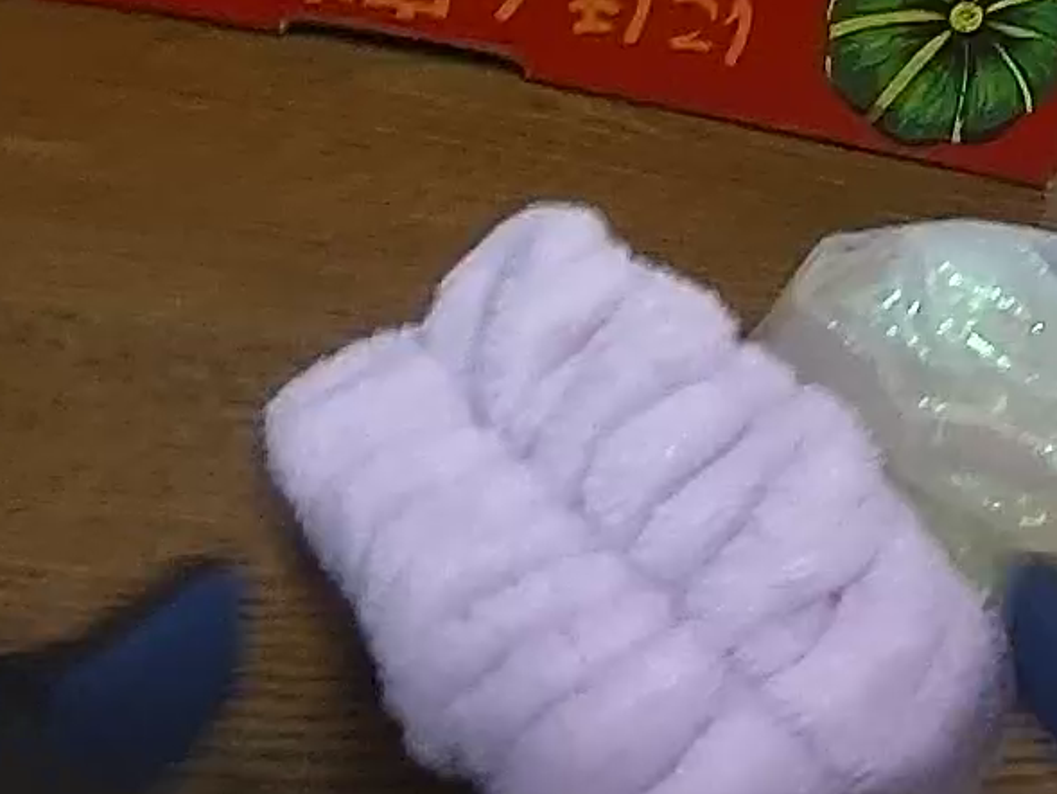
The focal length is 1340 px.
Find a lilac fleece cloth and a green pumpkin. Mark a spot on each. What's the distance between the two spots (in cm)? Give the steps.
Lilac fleece cloth: at (648, 595), depth ≈ 13.2 cm
Green pumpkin: at (957, 27), depth ≈ 29.5 cm
Gap in the image plane ≈ 11.1 cm
Depth gap = 29.5 − 13.2 = 16.3 cm
Total distance = √(gap in the image plane² + depth gap²) = √(11.1² + 16.3²) = 19.7 cm
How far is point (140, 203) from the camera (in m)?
0.253
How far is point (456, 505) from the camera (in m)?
0.144
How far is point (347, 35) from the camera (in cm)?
31.9
